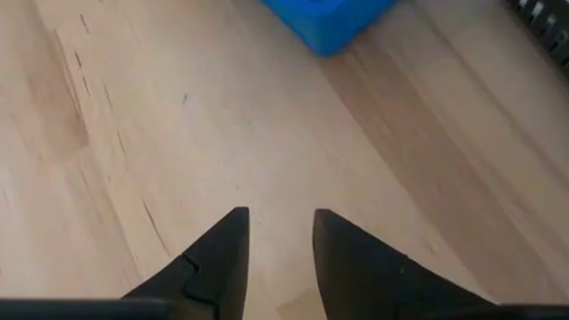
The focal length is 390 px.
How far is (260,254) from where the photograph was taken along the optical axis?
0.514ft

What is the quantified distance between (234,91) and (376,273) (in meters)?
0.12

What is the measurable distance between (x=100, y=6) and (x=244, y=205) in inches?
5.27

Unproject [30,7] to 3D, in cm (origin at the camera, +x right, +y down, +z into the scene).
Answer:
(-14.1, -8.5, 20.3)

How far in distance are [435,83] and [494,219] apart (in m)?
0.06

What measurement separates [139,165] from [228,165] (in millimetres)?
42

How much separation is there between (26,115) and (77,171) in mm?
45

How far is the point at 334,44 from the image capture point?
160 millimetres

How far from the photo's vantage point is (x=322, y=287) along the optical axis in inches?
3.82

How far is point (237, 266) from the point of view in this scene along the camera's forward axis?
75 mm

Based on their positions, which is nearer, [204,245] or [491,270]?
[204,245]

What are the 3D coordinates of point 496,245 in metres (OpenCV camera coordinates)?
(0.077, 0.031, 0.148)

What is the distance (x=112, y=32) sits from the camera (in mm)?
192

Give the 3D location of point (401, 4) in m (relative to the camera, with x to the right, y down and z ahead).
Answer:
(0.052, -0.069, 0.176)

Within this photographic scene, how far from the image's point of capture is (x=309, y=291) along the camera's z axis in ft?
0.50

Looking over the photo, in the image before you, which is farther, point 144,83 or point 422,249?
point 144,83

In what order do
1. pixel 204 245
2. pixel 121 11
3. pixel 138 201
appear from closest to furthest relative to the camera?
pixel 204 245 → pixel 138 201 → pixel 121 11

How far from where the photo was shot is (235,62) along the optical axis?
0.588 feet

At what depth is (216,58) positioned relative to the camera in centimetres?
18.1

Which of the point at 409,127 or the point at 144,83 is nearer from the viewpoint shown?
the point at 409,127

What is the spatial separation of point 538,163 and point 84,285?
18.9cm

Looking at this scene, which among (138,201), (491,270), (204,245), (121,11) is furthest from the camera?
(121,11)

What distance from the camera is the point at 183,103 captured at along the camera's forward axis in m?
0.18
